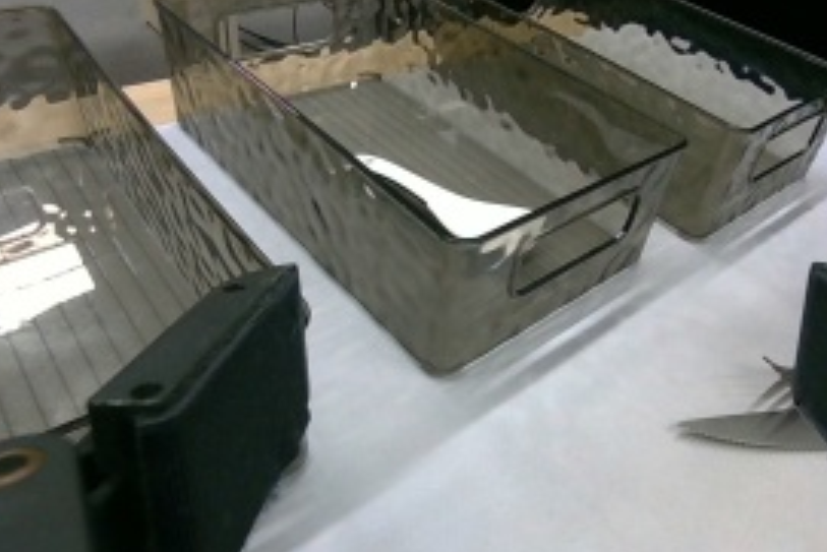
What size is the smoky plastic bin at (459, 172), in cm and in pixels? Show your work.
True size ≈ 26.8 cm
Edges: (166, 37), (601, 279)
Size in the image = √((601 − 166)² + (279 − 37)²) = 498 px
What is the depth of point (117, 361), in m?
0.261
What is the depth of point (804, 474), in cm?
27.3
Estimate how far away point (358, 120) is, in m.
0.438
